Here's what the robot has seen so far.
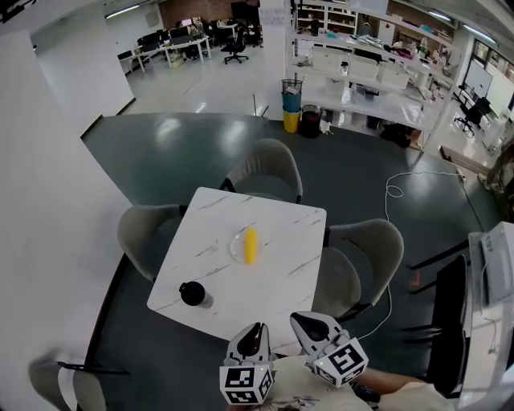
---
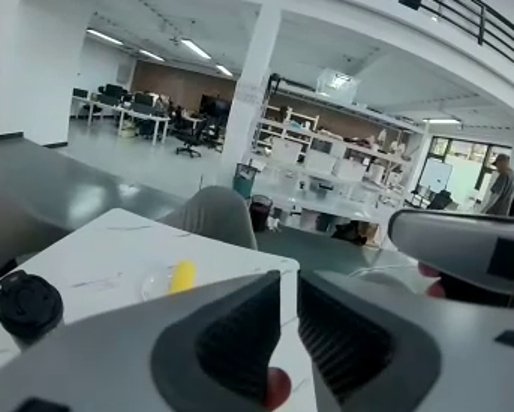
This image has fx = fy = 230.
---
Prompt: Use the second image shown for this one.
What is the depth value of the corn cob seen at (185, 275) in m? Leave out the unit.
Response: 0.54

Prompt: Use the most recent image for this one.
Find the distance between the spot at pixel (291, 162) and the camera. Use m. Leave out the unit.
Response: 2.44

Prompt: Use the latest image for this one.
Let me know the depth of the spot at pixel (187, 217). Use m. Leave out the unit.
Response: 1.13

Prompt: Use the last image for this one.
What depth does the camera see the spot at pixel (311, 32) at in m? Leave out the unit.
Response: 2.50

